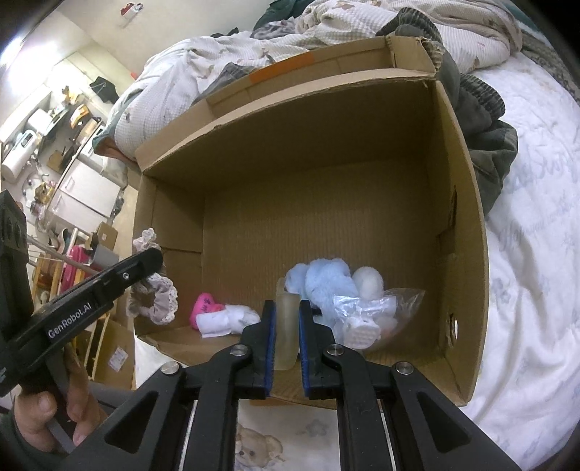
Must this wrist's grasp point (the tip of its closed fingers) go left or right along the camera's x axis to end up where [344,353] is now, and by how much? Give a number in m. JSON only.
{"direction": "right", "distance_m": 0.020}

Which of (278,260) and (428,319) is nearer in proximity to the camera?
(428,319)

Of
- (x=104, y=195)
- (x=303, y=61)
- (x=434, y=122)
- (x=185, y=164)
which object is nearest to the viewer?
(x=434, y=122)

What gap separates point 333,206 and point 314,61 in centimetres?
20.7

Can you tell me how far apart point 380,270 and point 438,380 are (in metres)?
0.108

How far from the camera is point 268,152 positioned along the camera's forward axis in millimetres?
187

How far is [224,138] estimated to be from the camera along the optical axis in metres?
0.158

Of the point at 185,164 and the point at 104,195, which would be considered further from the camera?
the point at 104,195

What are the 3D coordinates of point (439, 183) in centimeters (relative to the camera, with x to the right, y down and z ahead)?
(11.2, -5.0, 13.2)

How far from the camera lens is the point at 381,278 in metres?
0.158

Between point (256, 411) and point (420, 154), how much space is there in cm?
30.3

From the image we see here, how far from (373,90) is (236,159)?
138 millimetres

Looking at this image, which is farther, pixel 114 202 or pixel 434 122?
pixel 114 202

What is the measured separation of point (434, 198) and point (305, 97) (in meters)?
0.131

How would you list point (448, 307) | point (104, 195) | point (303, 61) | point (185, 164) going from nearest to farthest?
point (448, 307), point (185, 164), point (303, 61), point (104, 195)

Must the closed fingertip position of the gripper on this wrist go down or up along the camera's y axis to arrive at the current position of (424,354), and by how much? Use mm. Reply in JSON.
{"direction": "down", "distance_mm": 46}

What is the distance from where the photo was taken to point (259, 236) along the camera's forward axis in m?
0.243

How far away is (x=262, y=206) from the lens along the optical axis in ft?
0.806

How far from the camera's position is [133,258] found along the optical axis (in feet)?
0.458

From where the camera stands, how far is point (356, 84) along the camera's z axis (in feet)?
0.328

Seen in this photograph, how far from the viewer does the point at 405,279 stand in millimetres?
172

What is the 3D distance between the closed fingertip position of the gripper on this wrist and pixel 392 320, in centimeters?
6.8

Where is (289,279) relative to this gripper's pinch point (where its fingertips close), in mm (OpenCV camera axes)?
(0, -12, 64)

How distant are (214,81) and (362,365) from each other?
17.98 inches

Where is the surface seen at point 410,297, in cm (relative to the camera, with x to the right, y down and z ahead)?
(7.8, 2.9, 12.6)

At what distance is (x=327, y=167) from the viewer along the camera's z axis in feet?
0.704

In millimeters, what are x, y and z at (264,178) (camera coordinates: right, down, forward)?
(-27, -83, 245)
